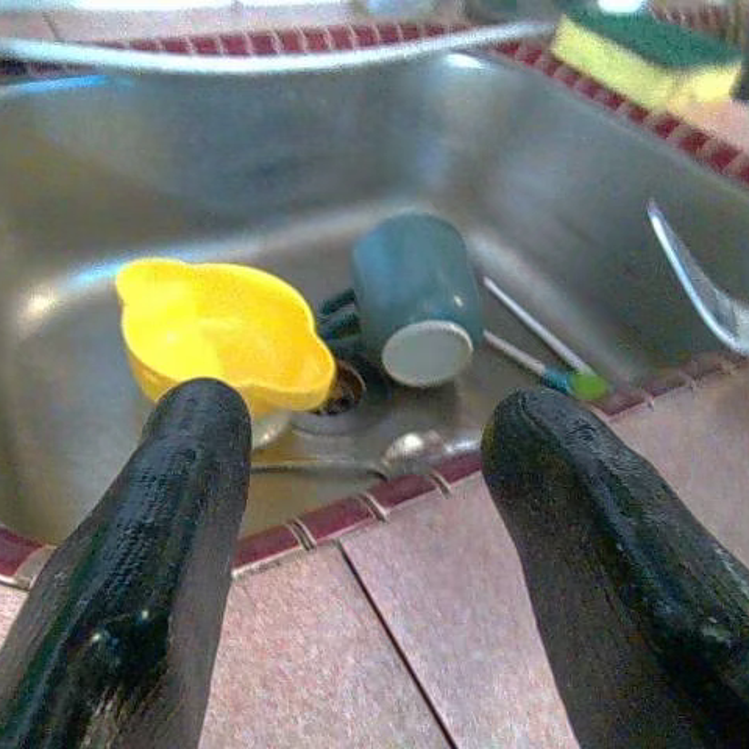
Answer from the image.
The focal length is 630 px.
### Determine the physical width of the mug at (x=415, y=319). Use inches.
Just about 3.9 in.

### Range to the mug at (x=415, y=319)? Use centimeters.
About 36.8 cm from the camera.

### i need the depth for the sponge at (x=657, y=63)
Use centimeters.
That's 36.9 cm.

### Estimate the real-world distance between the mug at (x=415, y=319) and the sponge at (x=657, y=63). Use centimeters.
The distance is about 21.0 cm.

